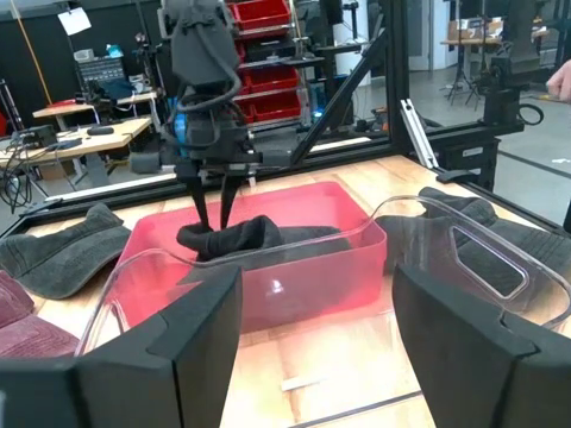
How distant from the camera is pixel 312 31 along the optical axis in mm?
3519

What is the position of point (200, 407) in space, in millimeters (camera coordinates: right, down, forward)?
(-16, 36, 71)

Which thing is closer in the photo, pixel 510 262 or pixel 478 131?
pixel 510 262

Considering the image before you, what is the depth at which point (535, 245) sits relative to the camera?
0.369 metres

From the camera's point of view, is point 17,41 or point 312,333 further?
point 17,41

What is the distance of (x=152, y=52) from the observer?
11.235 feet

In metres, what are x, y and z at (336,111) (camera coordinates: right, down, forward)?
(0.099, -0.202, 0.758)

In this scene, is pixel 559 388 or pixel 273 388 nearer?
pixel 559 388

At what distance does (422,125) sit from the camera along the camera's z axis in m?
0.759

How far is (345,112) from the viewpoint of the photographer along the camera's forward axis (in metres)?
0.785

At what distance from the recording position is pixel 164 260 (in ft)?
1.224

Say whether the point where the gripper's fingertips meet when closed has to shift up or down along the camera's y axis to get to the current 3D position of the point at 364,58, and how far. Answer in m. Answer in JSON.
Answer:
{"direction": "up", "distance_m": 0.313}

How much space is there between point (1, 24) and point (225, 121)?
411.9 centimetres

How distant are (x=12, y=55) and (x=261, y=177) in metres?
3.803

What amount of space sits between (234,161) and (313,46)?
3440 mm

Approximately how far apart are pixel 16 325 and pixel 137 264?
12.7cm

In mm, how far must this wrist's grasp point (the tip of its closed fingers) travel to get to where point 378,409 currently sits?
216

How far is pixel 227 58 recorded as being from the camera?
368 mm

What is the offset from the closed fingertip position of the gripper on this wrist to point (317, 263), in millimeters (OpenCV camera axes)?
(18, 24, 238)

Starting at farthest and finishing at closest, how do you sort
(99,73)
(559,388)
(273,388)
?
1. (99,73)
2. (273,388)
3. (559,388)

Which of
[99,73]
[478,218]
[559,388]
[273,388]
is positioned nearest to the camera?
[559,388]

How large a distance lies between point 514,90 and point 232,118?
0.580 meters

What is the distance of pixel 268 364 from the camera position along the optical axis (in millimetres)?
330

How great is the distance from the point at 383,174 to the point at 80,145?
165.1cm

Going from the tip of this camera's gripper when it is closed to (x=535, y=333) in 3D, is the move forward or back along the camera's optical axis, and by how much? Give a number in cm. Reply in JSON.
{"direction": "back", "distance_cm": 4.5}

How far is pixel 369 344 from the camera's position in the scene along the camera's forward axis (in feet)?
1.106

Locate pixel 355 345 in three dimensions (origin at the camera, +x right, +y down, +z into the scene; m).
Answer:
(0.061, 0.116, 0.338)
